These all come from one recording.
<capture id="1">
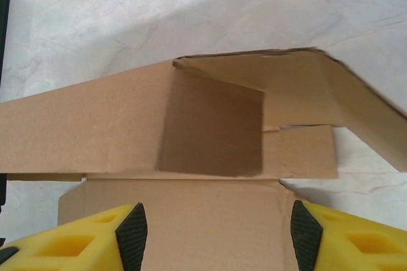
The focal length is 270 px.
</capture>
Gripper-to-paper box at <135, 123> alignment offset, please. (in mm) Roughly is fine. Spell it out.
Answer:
left by thirty-five millimetres; up by nineteen millimetres
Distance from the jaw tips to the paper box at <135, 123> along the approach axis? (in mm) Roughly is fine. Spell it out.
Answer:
thirty-four millimetres
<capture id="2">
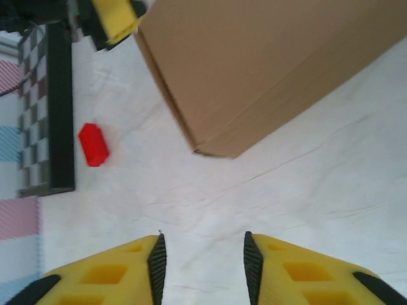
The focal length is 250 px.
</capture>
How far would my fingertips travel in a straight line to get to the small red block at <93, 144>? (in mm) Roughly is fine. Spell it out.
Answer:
three hundred twenty-seven millimetres
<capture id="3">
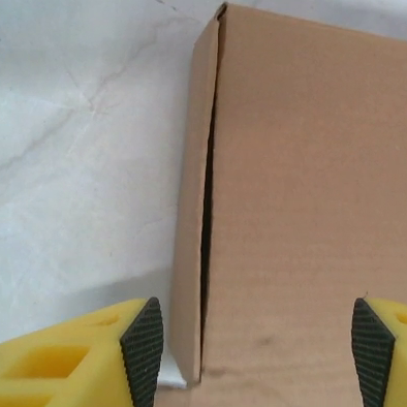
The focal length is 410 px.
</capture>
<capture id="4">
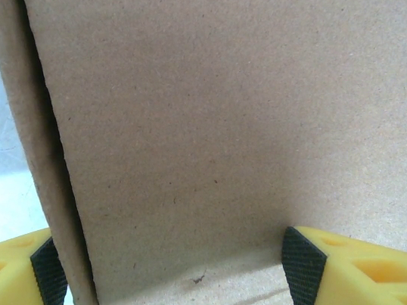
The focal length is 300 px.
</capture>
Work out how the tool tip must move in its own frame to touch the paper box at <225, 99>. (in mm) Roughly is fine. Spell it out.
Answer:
right by twelve millimetres; up by forty-seven millimetres; forward by two millimetres
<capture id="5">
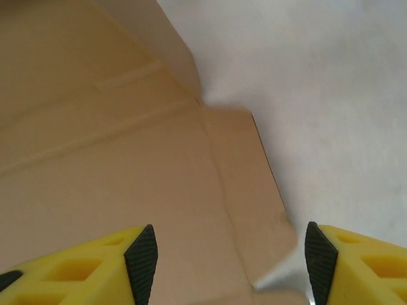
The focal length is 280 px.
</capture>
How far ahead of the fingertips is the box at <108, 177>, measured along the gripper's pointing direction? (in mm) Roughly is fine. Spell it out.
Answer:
one hundred forty-six millimetres
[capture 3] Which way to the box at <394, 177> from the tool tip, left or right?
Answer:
right
